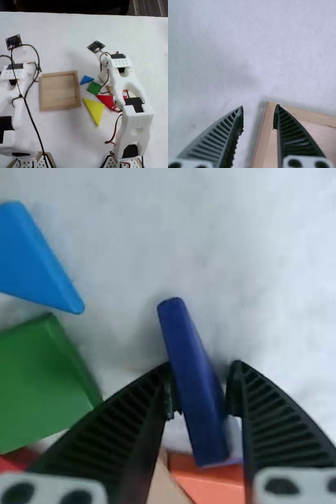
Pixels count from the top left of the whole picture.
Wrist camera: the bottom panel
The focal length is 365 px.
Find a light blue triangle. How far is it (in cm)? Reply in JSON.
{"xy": [6, 258], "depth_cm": 9.8}
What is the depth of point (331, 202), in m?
0.107
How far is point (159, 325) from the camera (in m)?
0.116
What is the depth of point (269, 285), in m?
0.114
